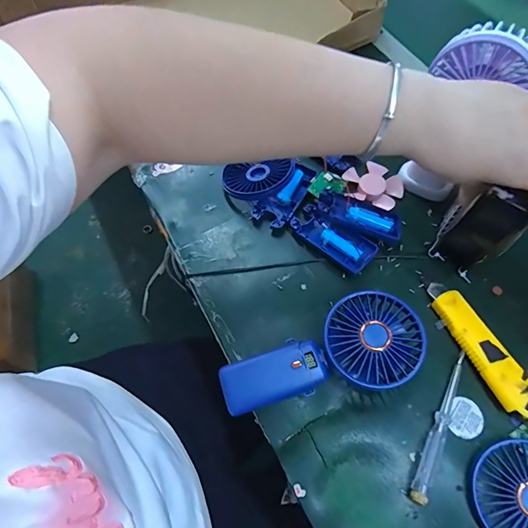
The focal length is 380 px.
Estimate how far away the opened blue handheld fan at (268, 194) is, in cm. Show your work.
Opposite edges: (222, 174), (315, 174)
True span across the view ≈ 11.0 cm
Span in pixels = 315 − 222 = 93 px
Depth = focal length × true span / span in pixels = 380 × 11.0 / 93 = 44.9 cm
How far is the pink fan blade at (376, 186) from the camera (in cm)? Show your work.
Opposite edges: (343, 173), (402, 197)
True span across the view ≈ 7.7 cm
Span in pixels = √((402 − 343)² + (197 − 173)²) = 64 px
Depth = focal length × true span / span in pixels = 380 × 7.7 / 64 = 45.7 cm
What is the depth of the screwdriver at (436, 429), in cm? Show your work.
Opposite edges: (461, 351), (418, 503)
True span across the view ≈ 13.9 cm
Span in pixels = √((461 − 418)² + (503 − 351)²) = 158 px
Depth = focal length × true span / span in pixels = 380 × 13.9 / 158 = 33.4 cm
